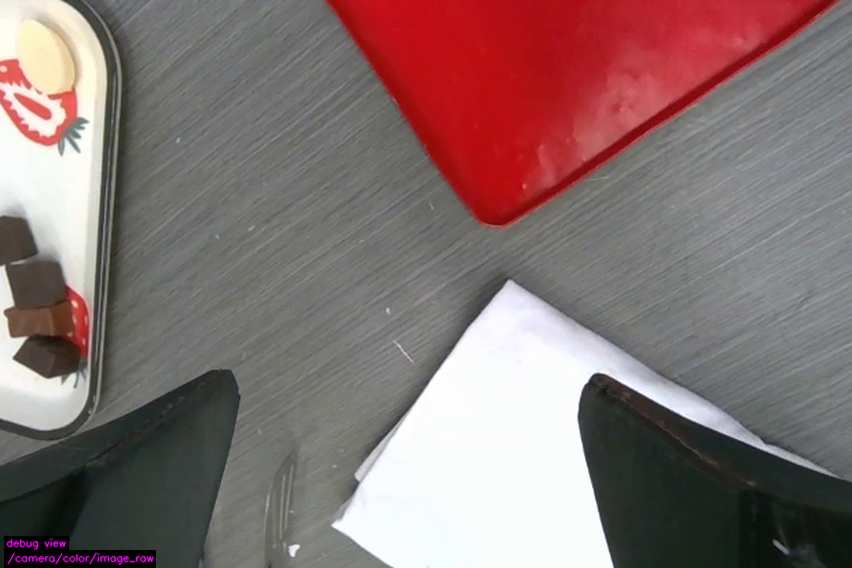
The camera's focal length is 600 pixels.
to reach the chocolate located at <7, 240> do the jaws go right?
no
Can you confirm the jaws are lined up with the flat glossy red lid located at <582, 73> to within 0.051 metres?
no
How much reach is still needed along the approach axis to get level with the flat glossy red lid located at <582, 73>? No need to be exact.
0.19 metres
